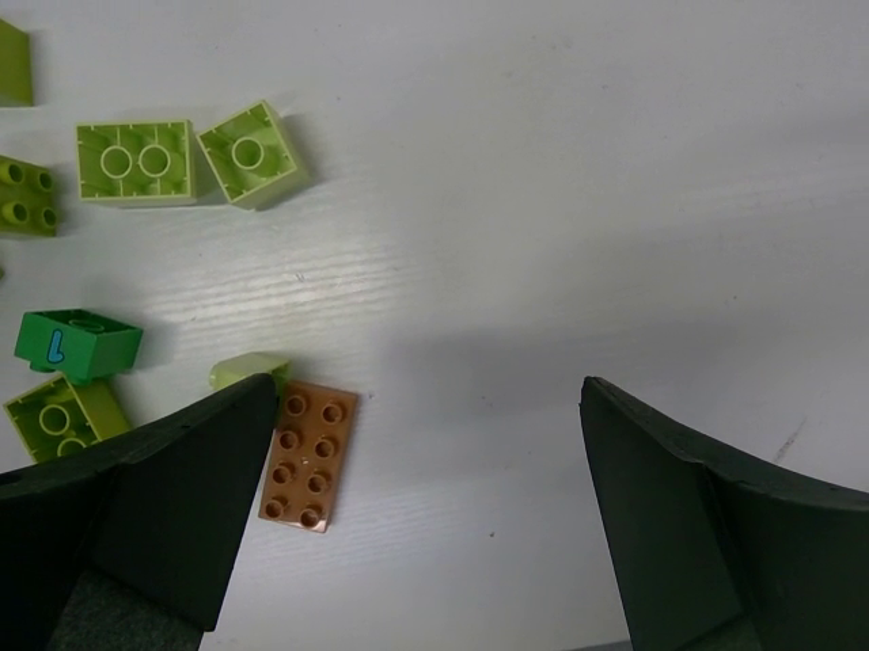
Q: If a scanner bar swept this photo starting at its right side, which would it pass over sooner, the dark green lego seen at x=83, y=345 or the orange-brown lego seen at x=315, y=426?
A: the orange-brown lego
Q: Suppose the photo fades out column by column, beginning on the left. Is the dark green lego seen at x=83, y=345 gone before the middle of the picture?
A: yes
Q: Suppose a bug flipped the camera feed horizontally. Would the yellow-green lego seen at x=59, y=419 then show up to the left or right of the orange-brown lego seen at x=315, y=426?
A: right
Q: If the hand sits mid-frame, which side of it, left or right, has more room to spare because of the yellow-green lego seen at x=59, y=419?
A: right
